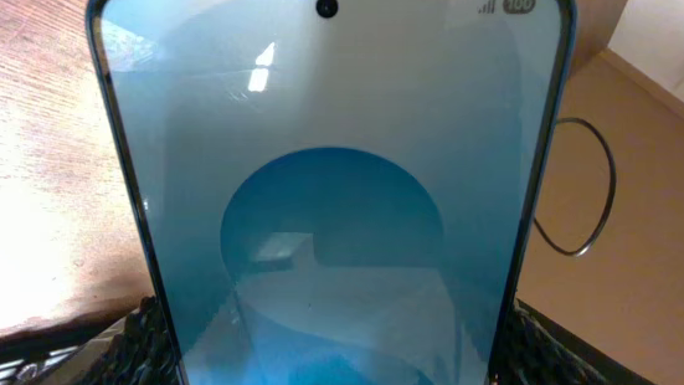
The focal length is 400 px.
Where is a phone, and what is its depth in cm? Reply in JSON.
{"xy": [333, 96], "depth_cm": 6.9}
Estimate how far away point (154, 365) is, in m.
0.083
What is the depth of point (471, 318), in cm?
8.8
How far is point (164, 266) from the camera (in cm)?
8.5
